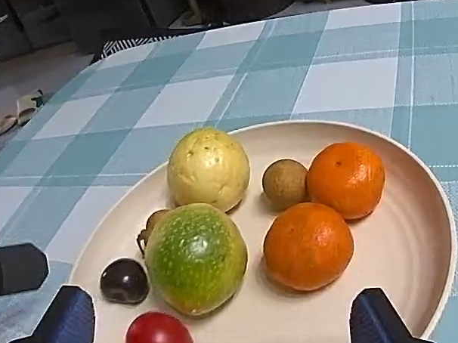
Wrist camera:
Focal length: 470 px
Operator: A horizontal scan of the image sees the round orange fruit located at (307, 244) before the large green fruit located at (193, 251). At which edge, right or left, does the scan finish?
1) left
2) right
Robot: 1) left
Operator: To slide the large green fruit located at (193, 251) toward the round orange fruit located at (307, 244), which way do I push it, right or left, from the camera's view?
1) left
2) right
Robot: 2) right
